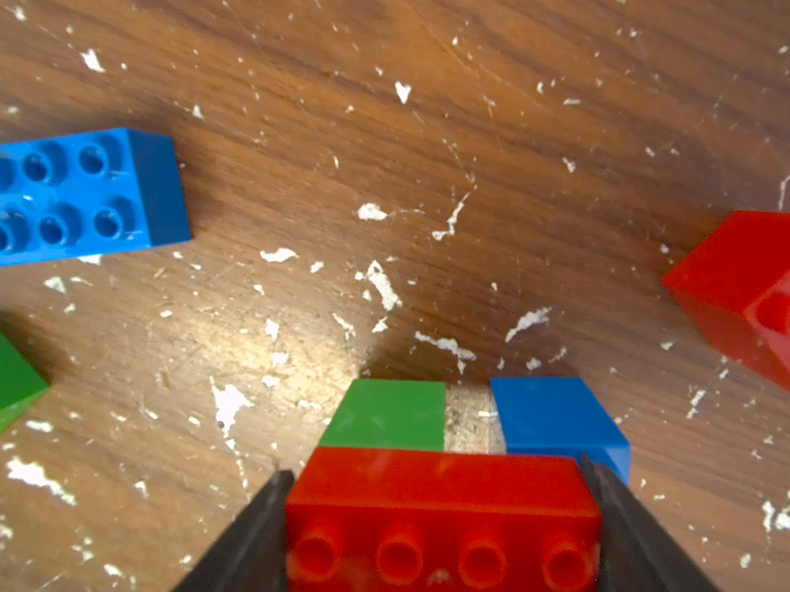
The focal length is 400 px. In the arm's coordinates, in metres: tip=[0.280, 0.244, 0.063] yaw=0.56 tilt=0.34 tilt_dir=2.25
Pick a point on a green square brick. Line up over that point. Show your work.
Green square brick: pixel (391, 413)
Spot straight below the gripper: (430, 495)
Gap right in the image: about -0.012 m
Gap up in the image: about 0.010 m
Image right, in the arm's axes = (cos(yaw), sin(yaw)) = (cos(0.56), sin(0.56)) = (0.847, 0.531)
Image up, in the arm's axes = (-sin(yaw), cos(yaw)) = (-0.531, 0.847)
Move = gap right * image right + gap up * image up = -0.012 * (0.847, 0.531) + 0.010 * (-0.531, 0.847) = (-0.015, 0.002) m
Goal = tip + move = (0.280, 0.244) + (-0.015, 0.002) = (0.265, 0.246) m
Distance to move = sqrt((-0.015)^2 + 0.002^2) = 0.015 m
Lined up to begin with (within 0.02 m)? 0.015 < 0.02, so yes
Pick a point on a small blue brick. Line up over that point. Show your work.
Small blue brick: pixel (553, 418)
Spot straight below the gripper: (430, 495)
Gap right in the image: about 0.034 m
Gap up in the image: about 0.009 m
Image right, in the arm's axes = (cos(yaw), sin(yaw)) = (cos(0.56), sin(0.56)) = (0.847, 0.531)
Image up, in the arm's axes = (-sin(yaw), cos(yaw)) = (-0.531, 0.847)
Move = gap right * image right + gap up * image up = 0.034 * (0.847, 0.531) + 0.009 * (-0.531, 0.847) = (0.024, 0.026) m
Goal = tip + move = (0.280, 0.244) + (0.024, 0.026) = (0.304, 0.270) m
Distance to move = sqrt(0.024^2 + 0.026^2) = 0.035 m
Lined up to begin with (within 0.02 m)? 0.035 >= 0.02, so no
